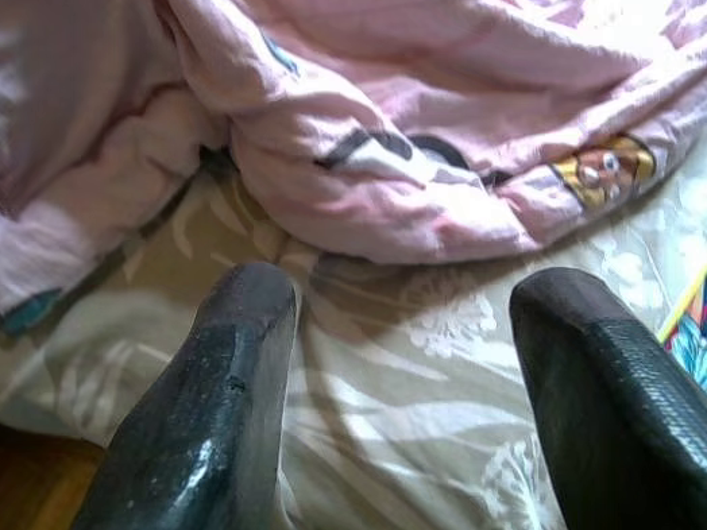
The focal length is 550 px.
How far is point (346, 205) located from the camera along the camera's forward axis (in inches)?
11.42

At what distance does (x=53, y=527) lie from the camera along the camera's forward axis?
0.67 m

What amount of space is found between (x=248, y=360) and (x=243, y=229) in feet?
0.88

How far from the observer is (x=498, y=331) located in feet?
1.08

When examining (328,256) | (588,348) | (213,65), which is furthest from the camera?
(328,256)

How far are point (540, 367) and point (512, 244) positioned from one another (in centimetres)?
25.8

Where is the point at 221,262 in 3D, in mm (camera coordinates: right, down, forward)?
(-78, -1, 324)

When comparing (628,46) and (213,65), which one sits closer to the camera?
(213,65)

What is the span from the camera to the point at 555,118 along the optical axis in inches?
14.54

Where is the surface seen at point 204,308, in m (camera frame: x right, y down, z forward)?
(-0.024, 0.007, 0.089)

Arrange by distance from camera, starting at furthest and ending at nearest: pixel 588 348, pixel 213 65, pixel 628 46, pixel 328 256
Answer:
pixel 628 46, pixel 328 256, pixel 213 65, pixel 588 348

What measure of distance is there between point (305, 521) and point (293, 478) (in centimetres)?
2.9

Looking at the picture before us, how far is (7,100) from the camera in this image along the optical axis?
0.27 m

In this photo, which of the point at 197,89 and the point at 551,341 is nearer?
the point at 551,341

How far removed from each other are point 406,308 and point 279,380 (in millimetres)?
241

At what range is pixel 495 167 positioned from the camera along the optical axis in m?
0.35

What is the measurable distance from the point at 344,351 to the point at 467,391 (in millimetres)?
74

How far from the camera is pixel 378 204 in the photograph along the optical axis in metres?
0.29

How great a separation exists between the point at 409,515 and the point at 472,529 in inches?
1.39

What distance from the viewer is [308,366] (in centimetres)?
30.8

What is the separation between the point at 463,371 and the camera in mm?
317

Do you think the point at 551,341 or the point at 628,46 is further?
the point at 628,46

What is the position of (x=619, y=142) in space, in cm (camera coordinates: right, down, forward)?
(18.0, -8.3, 36.3)
